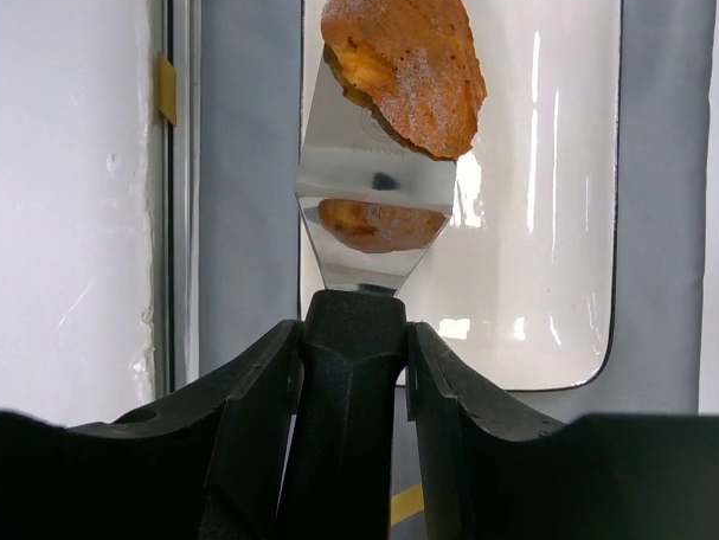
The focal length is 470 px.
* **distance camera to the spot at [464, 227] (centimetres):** 23.8
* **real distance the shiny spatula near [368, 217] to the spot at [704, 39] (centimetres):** 20.9
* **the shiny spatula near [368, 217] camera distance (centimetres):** 16.3
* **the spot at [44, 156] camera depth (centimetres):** 27.8
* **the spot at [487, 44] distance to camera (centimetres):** 23.7
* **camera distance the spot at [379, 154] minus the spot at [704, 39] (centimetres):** -5.9
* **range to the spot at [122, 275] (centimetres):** 27.3
